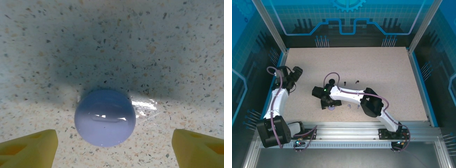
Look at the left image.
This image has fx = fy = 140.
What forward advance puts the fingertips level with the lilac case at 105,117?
Looks like 1.4 cm.
